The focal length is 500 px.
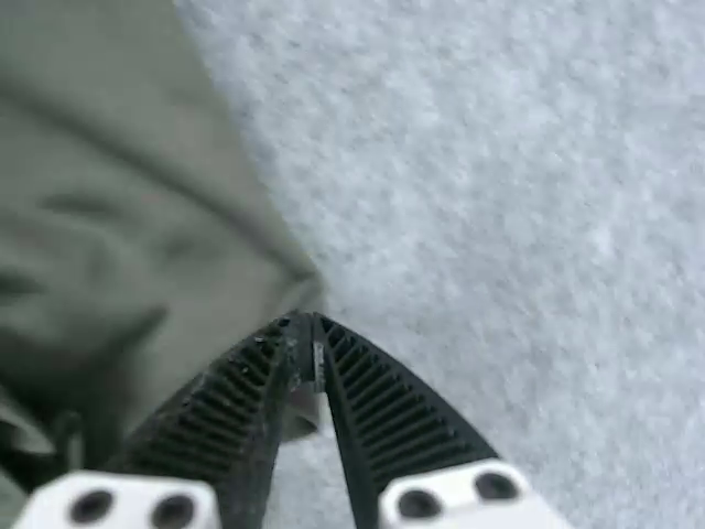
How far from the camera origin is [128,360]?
0.537 ft

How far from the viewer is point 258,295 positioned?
17.7 centimetres

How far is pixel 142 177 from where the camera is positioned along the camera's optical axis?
158mm

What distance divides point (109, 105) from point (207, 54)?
0.108ft

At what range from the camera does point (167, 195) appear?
0.162 meters

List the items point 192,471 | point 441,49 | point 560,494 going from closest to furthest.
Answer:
1. point 192,471
2. point 441,49
3. point 560,494

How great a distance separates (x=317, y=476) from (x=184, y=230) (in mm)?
117

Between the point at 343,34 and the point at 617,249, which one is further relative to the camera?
the point at 617,249

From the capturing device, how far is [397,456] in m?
0.086

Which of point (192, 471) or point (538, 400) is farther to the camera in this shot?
point (538, 400)

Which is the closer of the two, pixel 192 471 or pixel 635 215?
pixel 192 471

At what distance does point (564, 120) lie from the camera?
0.642 ft

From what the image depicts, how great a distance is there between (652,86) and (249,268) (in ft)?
0.579

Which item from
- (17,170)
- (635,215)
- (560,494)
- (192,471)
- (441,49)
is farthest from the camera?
(560,494)

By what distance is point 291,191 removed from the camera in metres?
0.172

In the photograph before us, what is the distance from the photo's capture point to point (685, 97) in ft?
0.688

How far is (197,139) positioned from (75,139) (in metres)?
0.035

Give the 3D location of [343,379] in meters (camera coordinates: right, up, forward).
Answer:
(-0.001, -0.026, 0.106)

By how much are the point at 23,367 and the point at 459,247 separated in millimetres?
156

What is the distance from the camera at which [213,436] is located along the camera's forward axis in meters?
0.088

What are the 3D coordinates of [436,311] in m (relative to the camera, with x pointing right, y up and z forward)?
(0.037, -0.022, 0.203)

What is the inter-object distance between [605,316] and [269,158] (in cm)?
17.0

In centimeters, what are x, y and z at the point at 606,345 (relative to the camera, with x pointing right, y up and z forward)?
(12.3, -4.1, 23.6)
